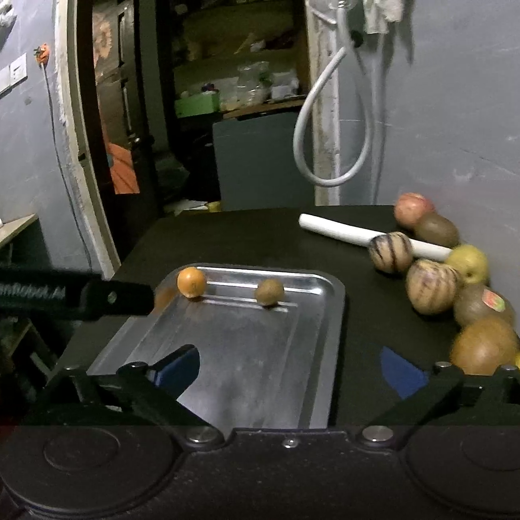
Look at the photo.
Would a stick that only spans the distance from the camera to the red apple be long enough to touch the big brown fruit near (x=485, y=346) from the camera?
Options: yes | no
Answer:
yes
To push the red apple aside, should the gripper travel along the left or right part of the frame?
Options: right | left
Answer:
right
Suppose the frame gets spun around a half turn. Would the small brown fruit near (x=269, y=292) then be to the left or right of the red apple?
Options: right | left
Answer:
right
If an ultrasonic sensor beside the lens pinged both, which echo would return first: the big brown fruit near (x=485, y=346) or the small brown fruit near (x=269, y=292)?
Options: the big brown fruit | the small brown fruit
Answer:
the big brown fruit
